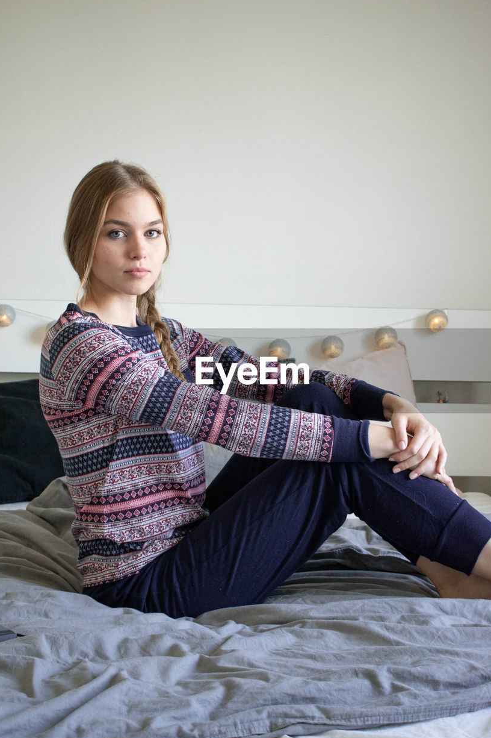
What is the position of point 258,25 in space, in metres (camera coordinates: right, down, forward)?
(0.05, -1.21, 2.45)

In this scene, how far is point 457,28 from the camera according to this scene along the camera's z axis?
2.49 metres

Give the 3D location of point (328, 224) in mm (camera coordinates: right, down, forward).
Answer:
(301, -523, 2504)

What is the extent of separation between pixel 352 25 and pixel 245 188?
70 centimetres

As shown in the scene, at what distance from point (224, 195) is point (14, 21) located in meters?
0.92

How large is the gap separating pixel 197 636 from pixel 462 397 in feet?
5.96

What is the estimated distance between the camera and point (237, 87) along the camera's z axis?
246 centimetres

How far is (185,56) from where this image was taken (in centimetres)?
243

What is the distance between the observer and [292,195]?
2.49m

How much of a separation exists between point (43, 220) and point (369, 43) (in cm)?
132

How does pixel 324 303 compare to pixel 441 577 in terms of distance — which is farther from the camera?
pixel 324 303

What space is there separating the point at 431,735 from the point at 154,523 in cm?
52

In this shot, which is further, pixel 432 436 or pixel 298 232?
pixel 298 232

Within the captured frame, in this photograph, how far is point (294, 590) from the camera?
1.21m

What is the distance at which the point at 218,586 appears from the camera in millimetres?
1081

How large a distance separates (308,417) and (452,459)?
151 cm

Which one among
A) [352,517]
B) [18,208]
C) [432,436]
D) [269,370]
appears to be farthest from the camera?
[18,208]

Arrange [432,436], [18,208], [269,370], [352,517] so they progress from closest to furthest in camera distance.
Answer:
[432,436]
[269,370]
[352,517]
[18,208]

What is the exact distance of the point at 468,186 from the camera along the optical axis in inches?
99.6

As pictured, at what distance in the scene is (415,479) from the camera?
1.06 metres

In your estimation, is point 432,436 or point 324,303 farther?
point 324,303

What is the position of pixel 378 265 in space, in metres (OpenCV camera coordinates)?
(0.48, -0.38, 2.52)

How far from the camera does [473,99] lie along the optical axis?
2518mm
